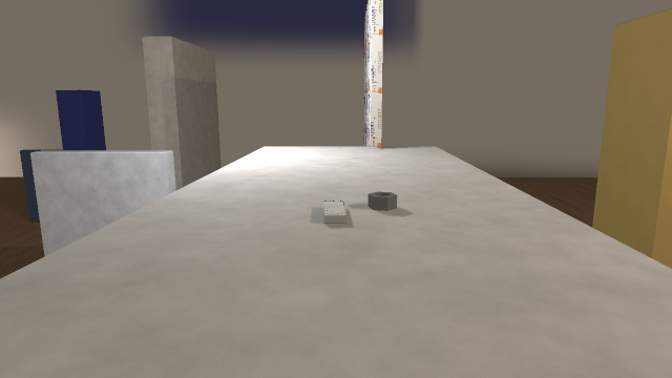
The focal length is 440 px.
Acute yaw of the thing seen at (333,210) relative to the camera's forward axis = 2°
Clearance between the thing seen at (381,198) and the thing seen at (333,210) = 0.04 metres
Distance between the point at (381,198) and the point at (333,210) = 0.09 metres
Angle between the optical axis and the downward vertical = 79°
